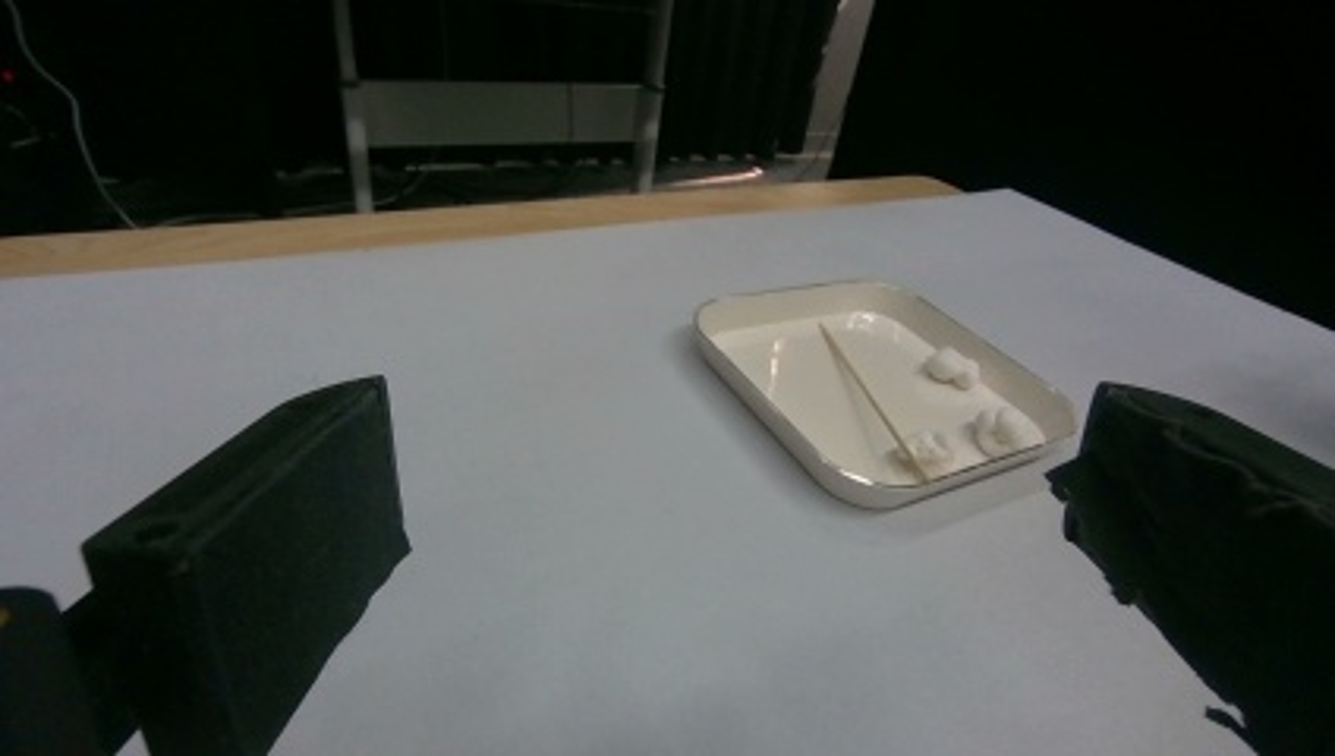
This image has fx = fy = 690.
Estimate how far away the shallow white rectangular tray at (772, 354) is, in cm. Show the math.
True span: about 15.7 cm
Edge pixels: (730, 296), (991, 472)
Apparent span = sqrt((991 - 730)^2 + (472 - 296)^2) = 315 px
Depth = focal length * true span / apparent span = 690 * 15.7 / 315 = 34.4 cm
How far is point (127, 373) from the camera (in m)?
0.284
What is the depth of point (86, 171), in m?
1.433
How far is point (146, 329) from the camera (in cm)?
30.9
